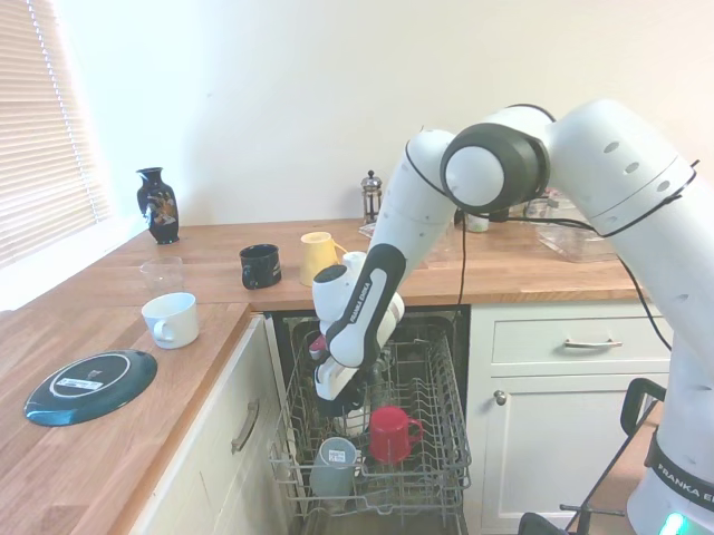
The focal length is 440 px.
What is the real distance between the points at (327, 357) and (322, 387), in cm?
6.1
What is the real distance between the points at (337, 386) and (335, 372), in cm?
3.4
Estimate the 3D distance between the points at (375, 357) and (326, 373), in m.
0.16
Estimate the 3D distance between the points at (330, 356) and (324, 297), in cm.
13.6
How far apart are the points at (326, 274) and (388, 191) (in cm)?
23.8
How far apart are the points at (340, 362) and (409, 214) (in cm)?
38.5
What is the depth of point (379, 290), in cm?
69.8
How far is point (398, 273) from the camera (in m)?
0.68
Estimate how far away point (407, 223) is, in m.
0.67
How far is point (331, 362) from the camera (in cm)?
89.7
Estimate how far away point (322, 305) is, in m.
0.85
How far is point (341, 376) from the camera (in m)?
0.92
